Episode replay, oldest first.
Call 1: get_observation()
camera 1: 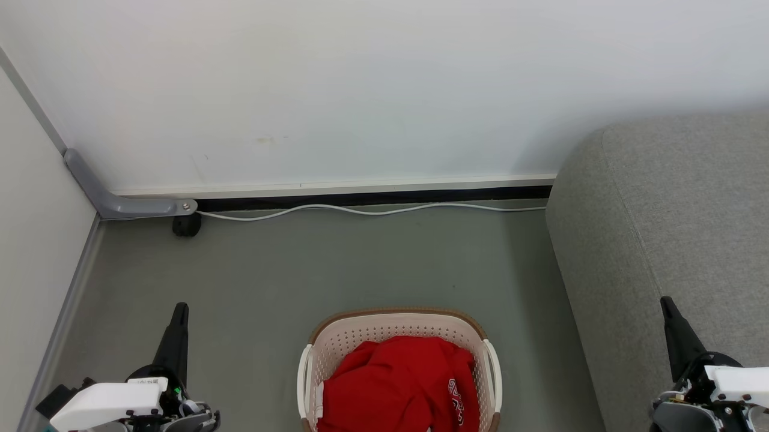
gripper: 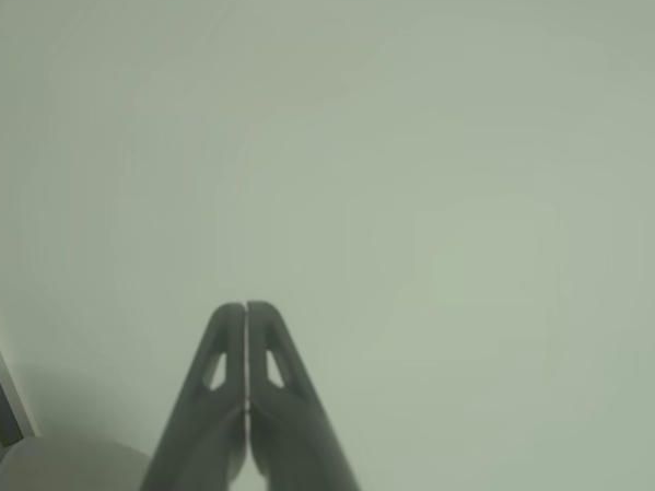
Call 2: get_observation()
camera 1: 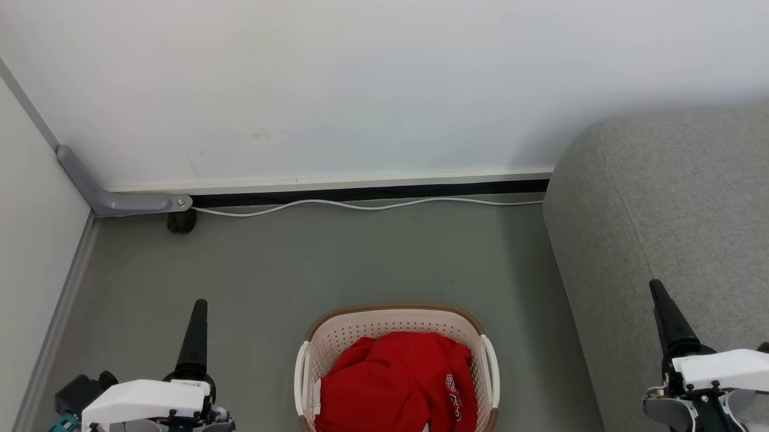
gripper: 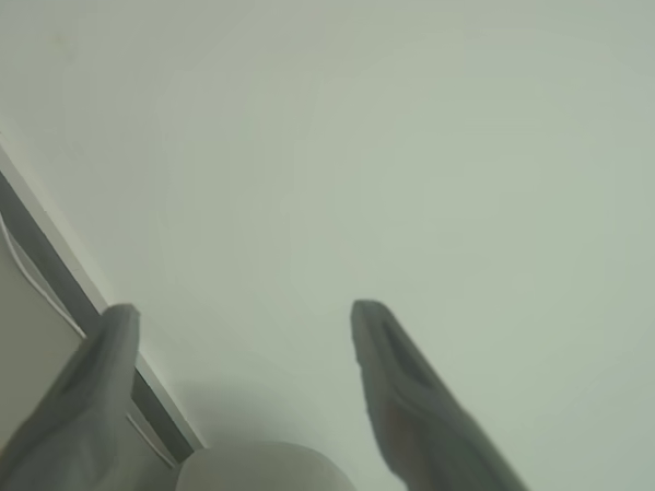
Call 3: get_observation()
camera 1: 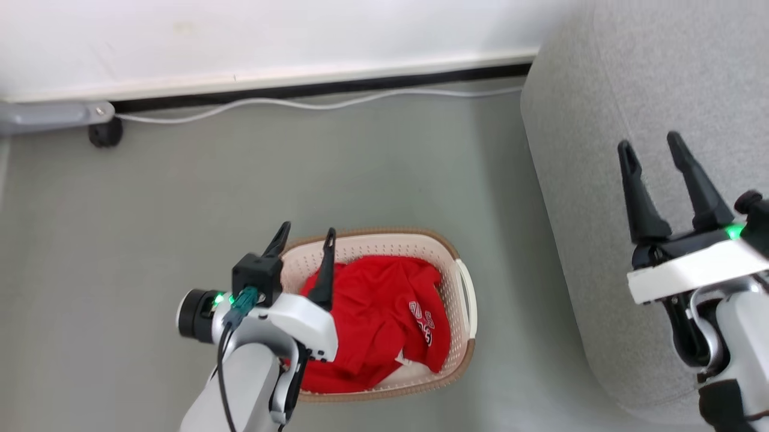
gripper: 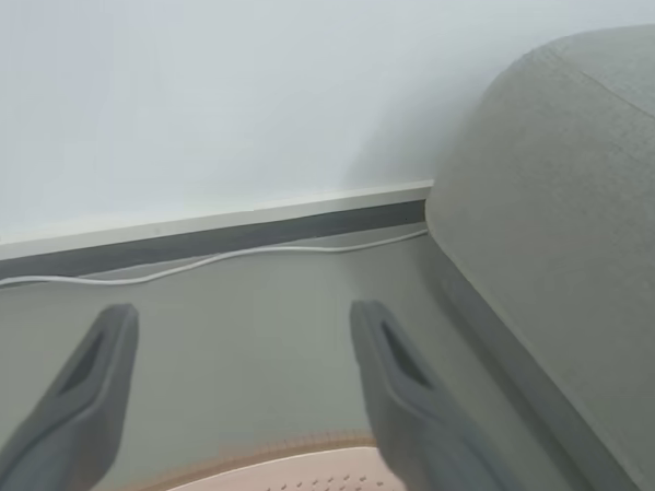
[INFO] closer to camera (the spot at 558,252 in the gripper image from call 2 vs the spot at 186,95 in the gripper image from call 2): spot at 186,95 in the gripper image from call 2
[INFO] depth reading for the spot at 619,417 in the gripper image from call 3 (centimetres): 45.9
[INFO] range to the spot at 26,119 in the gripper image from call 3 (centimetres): 51.7
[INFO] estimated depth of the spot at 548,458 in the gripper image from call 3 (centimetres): 59.3
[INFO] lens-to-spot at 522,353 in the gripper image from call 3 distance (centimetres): 56.3
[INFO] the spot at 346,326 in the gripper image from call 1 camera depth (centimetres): 79.9
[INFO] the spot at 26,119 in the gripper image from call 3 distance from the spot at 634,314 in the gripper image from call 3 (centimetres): 57.8
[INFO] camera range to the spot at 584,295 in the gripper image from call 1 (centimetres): 79.8
